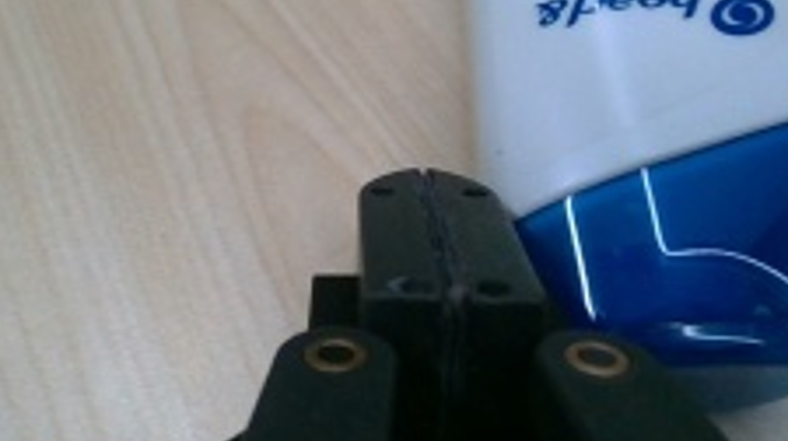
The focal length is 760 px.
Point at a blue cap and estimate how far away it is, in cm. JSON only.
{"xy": [705, 253], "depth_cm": 9.7}
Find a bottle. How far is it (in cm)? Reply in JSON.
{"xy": [674, 96], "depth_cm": 10.2}
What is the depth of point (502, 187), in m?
0.093
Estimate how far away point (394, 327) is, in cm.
7.6
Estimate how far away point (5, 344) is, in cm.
13.9
